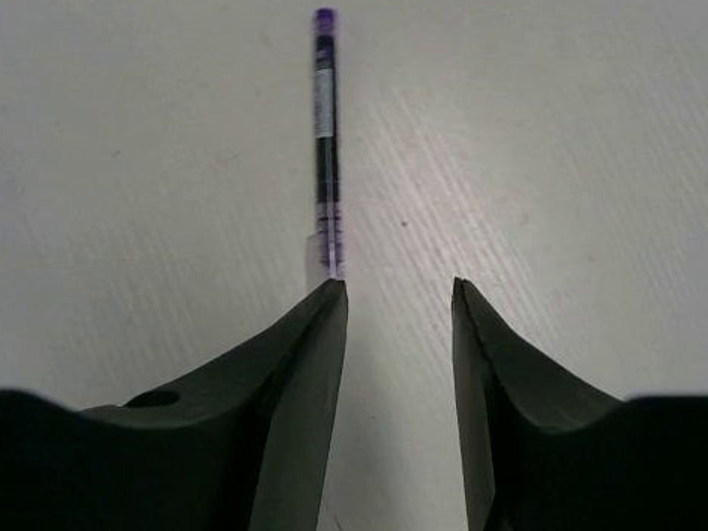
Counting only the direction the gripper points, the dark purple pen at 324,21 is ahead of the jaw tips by 14.8 centimeters.
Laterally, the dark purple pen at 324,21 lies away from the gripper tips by 3.7 centimeters to the left.
